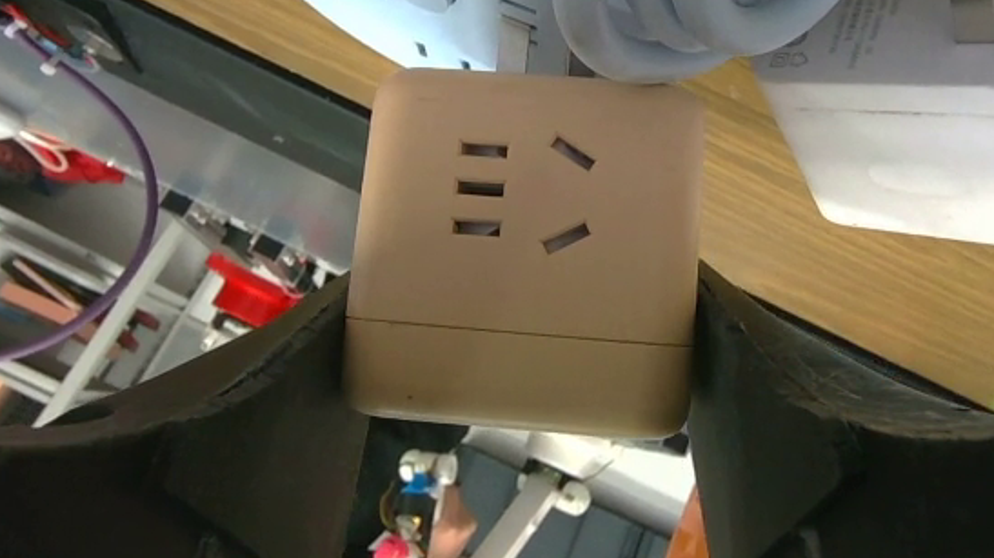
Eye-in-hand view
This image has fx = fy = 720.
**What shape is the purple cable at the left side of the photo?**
It is a long, thin cable bent into a curve.

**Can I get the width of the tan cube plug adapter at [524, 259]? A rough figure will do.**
57 millimetres

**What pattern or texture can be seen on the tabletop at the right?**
Wood grain

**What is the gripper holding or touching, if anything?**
It is holding a tan block with socket slots between its dark fingers.

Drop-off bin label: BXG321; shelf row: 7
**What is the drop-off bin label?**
The drop-off bin label is BXG321.

